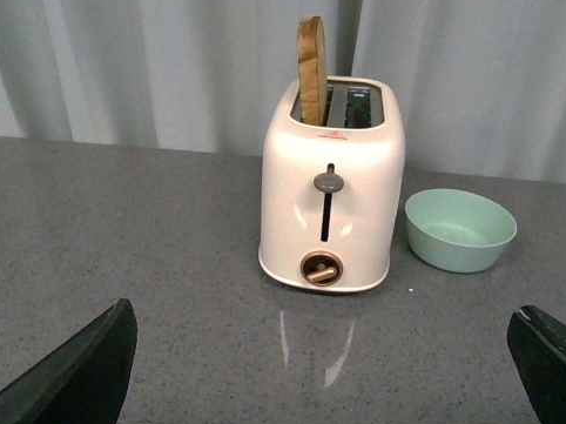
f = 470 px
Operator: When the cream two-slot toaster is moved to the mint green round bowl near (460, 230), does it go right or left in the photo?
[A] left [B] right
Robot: [B] right
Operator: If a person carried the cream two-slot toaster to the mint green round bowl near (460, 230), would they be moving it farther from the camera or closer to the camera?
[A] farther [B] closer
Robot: [A] farther
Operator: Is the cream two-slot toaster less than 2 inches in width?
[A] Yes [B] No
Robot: [B] No
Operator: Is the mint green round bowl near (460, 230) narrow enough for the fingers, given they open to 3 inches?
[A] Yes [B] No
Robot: [B] No
